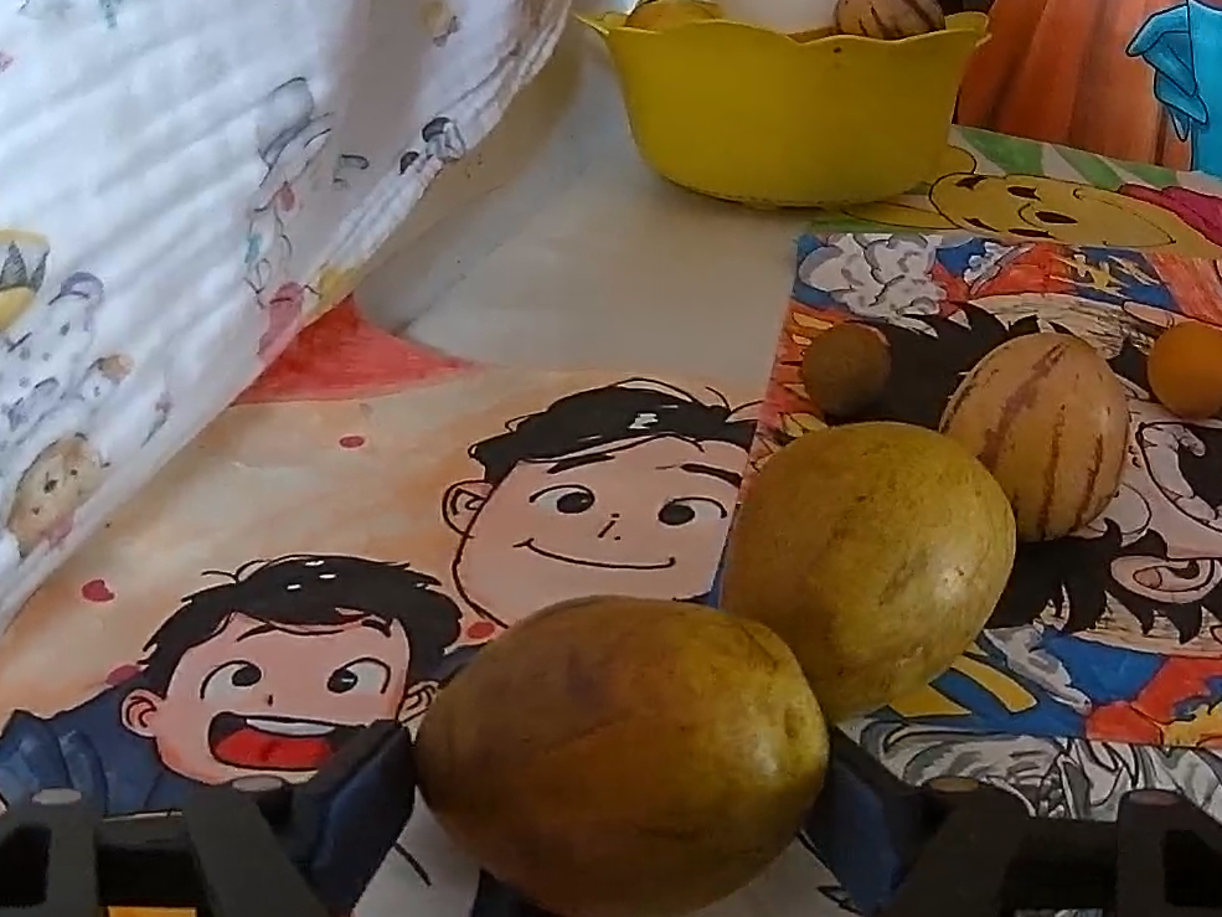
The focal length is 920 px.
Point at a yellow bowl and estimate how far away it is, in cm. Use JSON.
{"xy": [744, 113], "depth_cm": 39.0}
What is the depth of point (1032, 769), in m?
0.16
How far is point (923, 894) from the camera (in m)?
0.07
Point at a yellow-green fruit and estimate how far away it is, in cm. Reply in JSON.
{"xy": [876, 539], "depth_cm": 15.5}
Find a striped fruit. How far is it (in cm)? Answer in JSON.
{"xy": [1041, 411], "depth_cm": 19.8}
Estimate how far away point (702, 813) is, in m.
0.12
